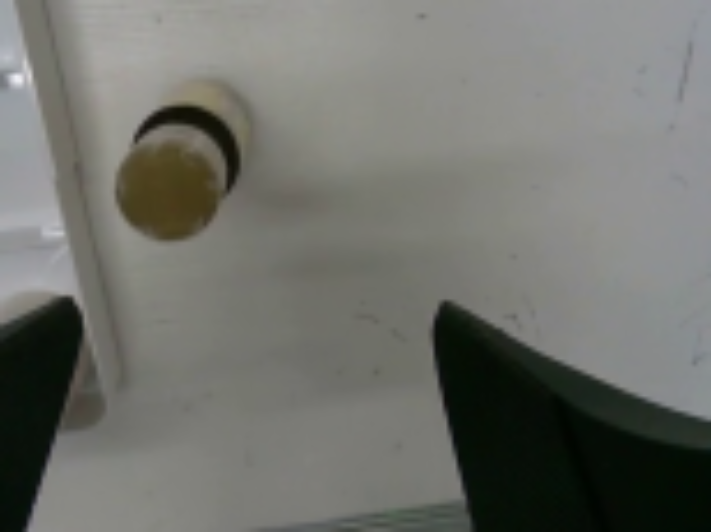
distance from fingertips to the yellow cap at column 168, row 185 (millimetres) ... 40
